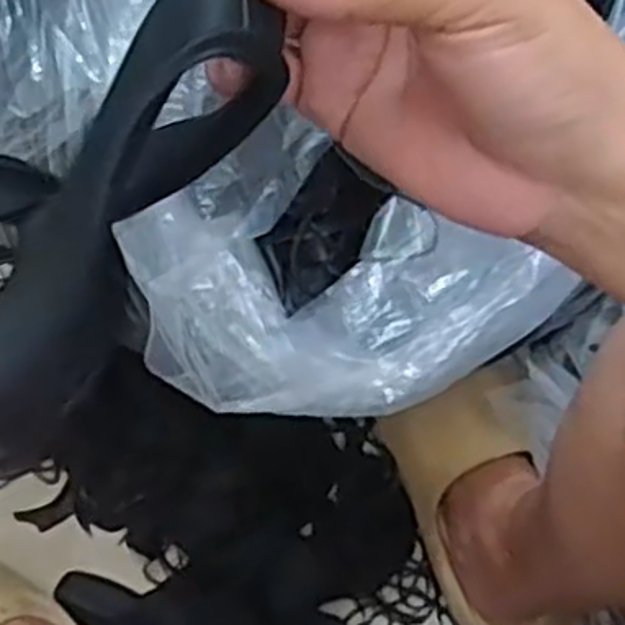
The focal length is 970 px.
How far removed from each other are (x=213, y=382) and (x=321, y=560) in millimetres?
345

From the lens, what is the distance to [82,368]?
0.727 metres

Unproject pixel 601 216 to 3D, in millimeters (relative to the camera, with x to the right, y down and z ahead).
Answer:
(75, -26, 262)

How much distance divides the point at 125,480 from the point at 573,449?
0.369m

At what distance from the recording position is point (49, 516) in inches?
30.58

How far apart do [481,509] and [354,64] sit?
1.609 feet

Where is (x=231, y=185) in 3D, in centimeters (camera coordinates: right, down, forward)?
(-4.4, -6.8, 51.9)

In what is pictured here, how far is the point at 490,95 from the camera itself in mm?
232

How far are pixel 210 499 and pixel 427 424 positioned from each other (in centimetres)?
17.5

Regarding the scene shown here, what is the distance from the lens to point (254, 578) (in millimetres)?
772

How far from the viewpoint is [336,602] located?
78.6cm

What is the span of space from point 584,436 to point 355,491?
318mm

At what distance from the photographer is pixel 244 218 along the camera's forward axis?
524mm

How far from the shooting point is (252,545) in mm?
769

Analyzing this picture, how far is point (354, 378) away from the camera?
53.2cm

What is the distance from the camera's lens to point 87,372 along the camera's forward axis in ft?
2.387

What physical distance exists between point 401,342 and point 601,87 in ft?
1.013

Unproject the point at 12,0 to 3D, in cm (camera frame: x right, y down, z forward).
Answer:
(-16.2, -16.9, 50.1)

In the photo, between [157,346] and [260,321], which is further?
[260,321]
